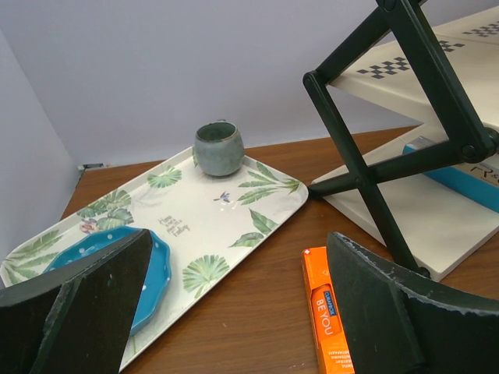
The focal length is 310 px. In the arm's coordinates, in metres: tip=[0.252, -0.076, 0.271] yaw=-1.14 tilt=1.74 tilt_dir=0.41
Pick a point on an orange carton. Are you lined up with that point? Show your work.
Orange carton: pixel (331, 347)
Spot straight below the gripper: below the image
Gap right in the image ≈ 0.071 m
Gap up in the image ≈ 0.043 m
Image right, in the arm's axes = (cos(yaw), sin(yaw)) = (cos(-1.14), sin(-1.14)) = (0.418, -0.909)
Image up, in the arm's axes = (-sin(yaw), cos(yaw)) = (0.909, 0.418)
Move = gap right × image right + gap up × image up = 0.071 × (0.418, -0.909) + 0.043 × (0.909, 0.418) = (0.069, -0.047) m
New position = tip + move = (0.252, -0.076) + (0.069, -0.047) = (0.321, -0.123) m
Distance to move = √(0.069² + (-0.047)²) = 0.083 m
Lined up (within 0.02 m)? 0.083 ≥ 0.02, so no
